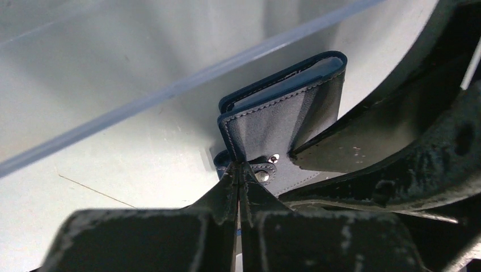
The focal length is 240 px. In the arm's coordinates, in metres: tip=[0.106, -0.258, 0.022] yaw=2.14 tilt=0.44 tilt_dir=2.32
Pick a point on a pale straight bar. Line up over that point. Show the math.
Pale straight bar: at (172, 90)
Spot straight below the gripper: (232, 154)
Error right in the picture ≈ -0.027 m
Error up in the picture ≈ 0.056 m
Picture right, in the arm's axes = (cos(yaw), sin(yaw)) = (cos(2.14), sin(2.14)) = (-0.539, 0.842)
Picture up, in the arm's axes = (-sin(yaw), cos(yaw)) = (-0.842, -0.539)
Move = error right × picture right + error up × picture up = -0.027 × (-0.539, 0.842) + 0.056 × (-0.842, -0.539) = (-0.033, -0.053) m
New position = tip + move = (0.106, -0.258) + (-0.033, -0.053) = (0.073, -0.311) m
Length of the move = √((-0.033)² + (-0.053)²) = 0.062 m
Already lined up (within 0.02 m)? 0.062 ≥ 0.02, so no
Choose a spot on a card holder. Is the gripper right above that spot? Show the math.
Card holder: at (283, 107)
Spot straight below the gripper: (232, 154)
Error right in the picture ≈ 0.026 m
Error up in the picture ≈ 0.038 m
Picture right, in the arm's axes = (cos(yaw), sin(yaw)) = (cos(2.14), sin(2.14)) = (-0.539, 0.842)
Picture up, in the arm's axes = (-sin(yaw), cos(yaw)) = (-0.842, -0.539)
Move = error right × picture right + error up × picture up = 0.026 × (-0.539, 0.842) + 0.038 × (-0.842, -0.539) = (-0.046, 0.001) m
New position = tip + move = (0.106, -0.258) + (-0.046, 0.001) = (0.060, -0.257) m
Length of the move = √((-0.046)² + 0.001²) = 0.046 m
Lined up (within 0.02 m)? 0.046 ≥ 0.02, so no
